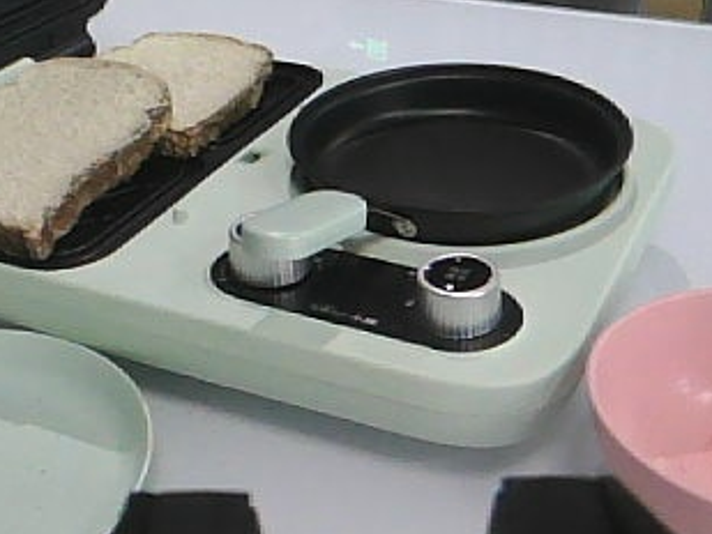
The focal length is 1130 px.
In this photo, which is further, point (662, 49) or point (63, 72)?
point (662, 49)

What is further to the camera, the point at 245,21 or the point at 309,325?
the point at 245,21

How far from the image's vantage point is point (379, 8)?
3.059ft

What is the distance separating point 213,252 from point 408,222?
86 mm

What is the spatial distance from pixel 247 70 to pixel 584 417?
0.283 meters

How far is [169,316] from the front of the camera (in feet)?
1.497

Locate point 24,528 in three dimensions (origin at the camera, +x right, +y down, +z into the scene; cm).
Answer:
(-12.4, 9.8, 42.7)

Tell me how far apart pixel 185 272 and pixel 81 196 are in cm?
6.9

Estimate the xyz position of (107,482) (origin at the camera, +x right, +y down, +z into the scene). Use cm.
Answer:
(-9.8, 8.5, 44.7)

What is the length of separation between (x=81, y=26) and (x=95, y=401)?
29.4 cm

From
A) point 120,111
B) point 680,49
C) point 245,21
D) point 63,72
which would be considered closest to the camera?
point 120,111

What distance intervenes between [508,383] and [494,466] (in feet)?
0.201

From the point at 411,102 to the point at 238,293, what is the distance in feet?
0.634

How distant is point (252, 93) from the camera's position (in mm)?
621

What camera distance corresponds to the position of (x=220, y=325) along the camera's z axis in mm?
446

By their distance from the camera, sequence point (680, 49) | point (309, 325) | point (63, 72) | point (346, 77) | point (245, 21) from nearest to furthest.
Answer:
point (309, 325), point (63, 72), point (346, 77), point (680, 49), point (245, 21)

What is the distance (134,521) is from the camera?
0.341 ft

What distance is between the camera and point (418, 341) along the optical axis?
1.407 ft

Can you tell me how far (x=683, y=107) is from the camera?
74.7cm

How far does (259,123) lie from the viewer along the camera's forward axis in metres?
0.606

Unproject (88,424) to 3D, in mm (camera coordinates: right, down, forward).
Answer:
(-112, 66, 476)

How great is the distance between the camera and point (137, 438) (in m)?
0.455

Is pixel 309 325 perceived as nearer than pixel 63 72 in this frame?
Yes
